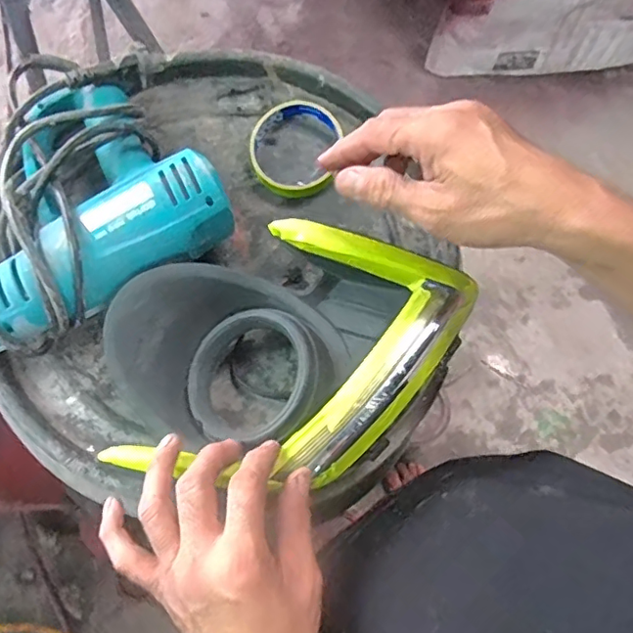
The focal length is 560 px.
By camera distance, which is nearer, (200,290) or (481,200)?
(481,200)

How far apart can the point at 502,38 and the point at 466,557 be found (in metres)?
1.464

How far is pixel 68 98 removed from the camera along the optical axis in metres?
0.464

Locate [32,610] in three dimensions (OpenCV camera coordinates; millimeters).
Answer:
(-646, 670, 1203)

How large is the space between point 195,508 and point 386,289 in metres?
0.216

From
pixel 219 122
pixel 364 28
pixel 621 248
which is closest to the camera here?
pixel 621 248

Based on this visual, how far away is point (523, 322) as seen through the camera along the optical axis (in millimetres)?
1448

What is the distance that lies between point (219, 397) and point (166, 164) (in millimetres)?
186

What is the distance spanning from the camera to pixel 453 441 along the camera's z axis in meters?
1.395

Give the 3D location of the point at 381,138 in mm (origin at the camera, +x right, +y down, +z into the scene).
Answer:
(40, -114, 373)

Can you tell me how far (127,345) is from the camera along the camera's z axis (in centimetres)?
40.0

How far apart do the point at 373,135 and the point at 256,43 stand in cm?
148.6

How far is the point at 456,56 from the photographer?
5.069ft

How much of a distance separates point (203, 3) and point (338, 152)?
1544 millimetres

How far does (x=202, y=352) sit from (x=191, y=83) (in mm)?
269

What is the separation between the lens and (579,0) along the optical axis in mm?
1402

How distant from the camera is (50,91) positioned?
458 mm

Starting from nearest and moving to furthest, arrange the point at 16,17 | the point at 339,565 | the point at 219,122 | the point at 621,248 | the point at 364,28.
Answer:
1. the point at 621,248
2. the point at 339,565
3. the point at 219,122
4. the point at 16,17
5. the point at 364,28

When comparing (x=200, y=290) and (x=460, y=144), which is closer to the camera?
(x=460, y=144)

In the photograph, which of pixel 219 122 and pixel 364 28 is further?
pixel 364 28

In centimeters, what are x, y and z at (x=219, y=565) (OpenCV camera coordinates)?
(-5.4, 13.9, 30.4)

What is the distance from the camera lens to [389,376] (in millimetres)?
400

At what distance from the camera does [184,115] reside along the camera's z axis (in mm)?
527
